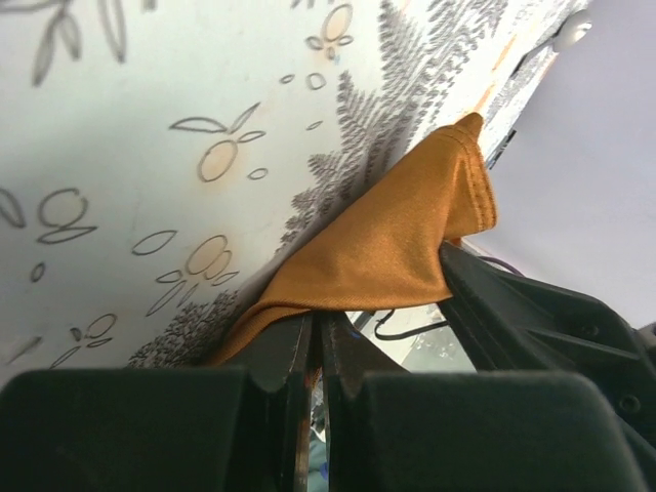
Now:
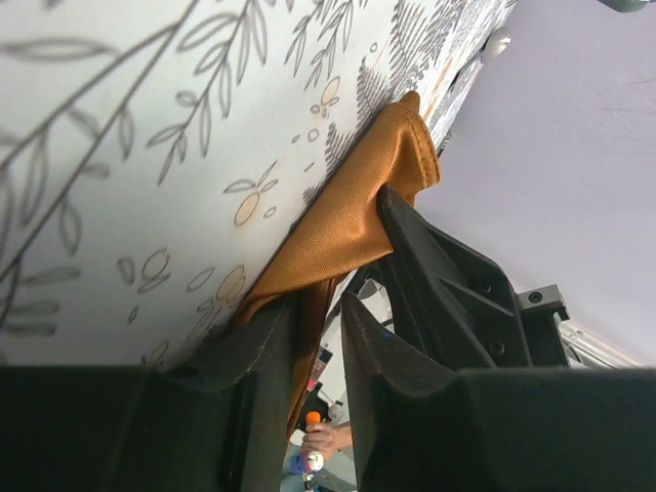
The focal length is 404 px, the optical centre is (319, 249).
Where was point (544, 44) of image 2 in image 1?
[633, 34]
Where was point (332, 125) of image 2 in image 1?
[345, 75]
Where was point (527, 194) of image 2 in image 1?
[595, 204]
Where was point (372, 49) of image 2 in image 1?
out of view
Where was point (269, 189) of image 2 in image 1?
[251, 140]
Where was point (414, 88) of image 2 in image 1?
[464, 61]
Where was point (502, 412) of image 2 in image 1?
on the gripper
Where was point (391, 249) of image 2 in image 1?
moved
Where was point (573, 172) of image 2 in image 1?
[653, 182]
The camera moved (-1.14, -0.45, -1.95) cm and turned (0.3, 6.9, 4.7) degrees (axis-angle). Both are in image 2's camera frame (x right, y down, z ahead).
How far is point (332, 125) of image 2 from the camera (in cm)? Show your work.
In image 1: (345, 75)
Lens distortion: small
Corrected for the turn = (345, 75) rotated by (-0.3, -6.9, -4.7) degrees = (282, 78)
Disparity in x = 282 - 332 = -50 px
Pixels from centre = 282 - 319 = -37 px
Depth = (focal length * move right - pixels from centre * move ahead) / disparity = (404 * (-1.14) - (-37) * (-1.95)) / (-50) = (-460.56 - 72.15) / (-50) = -532.71 / (-50) = 10.7 cm
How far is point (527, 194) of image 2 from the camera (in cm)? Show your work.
In image 1: (595, 204)
Lens distortion: small
Corrected for the turn = (595, 204) rotated by (-0.3, -6.9, -4.7) degrees = (525, 190)
Disparity in y = 190 - 194 = -4 px, too small to triangulate
Depth by eye: about 70.5 cm
